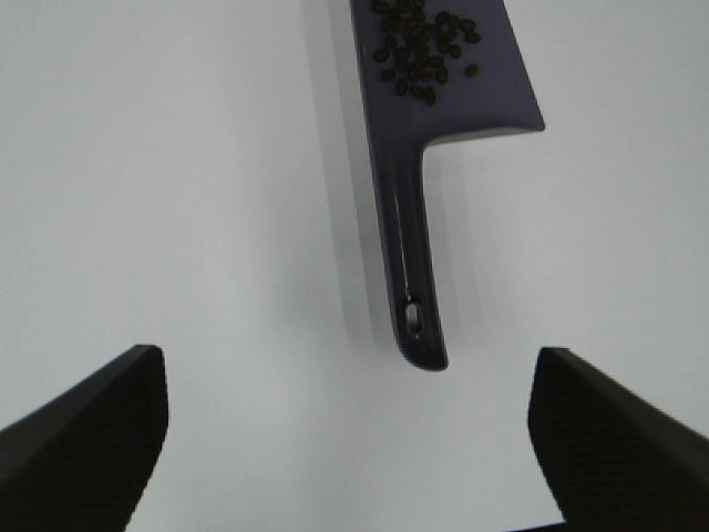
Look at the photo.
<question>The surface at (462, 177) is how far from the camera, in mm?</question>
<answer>It's 350 mm away.</answer>
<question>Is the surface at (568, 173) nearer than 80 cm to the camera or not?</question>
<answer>yep</answer>
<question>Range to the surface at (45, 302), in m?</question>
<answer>Its depth is about 0.339 m.</answer>
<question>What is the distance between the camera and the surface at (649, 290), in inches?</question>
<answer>It's about 13.9 in away.</answer>
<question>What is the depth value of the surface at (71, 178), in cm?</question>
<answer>Roughly 34.1 cm.</answer>
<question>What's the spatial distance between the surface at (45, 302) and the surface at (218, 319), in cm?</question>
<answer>roughly 10.5 cm</answer>
